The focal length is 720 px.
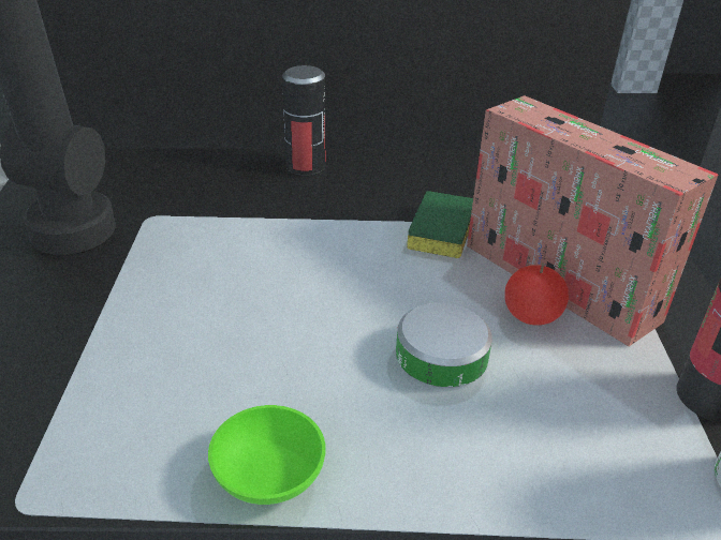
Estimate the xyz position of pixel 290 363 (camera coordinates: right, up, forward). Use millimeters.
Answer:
(-65, -87, 662)

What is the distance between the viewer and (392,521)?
0.53 metres

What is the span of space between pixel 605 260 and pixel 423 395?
21.3 cm

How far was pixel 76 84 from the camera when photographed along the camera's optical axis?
1.04m

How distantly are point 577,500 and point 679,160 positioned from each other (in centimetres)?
30.7

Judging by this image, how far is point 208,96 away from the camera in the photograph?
1066 mm

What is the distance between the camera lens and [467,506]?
0.55m

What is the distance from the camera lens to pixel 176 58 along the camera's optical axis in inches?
40.50

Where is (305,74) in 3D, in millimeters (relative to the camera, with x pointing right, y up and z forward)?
(-68, 240, 879)

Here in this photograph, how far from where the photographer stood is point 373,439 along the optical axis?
1.946 ft

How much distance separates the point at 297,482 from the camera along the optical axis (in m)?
0.55

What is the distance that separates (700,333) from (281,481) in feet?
1.19

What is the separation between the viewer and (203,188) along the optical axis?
917 millimetres

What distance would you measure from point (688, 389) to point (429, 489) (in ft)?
0.81

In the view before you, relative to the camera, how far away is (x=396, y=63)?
104.8 centimetres

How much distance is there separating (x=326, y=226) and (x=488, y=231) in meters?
0.19

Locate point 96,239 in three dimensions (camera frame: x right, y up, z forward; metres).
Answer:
(-0.299, 0.035, 0.794)
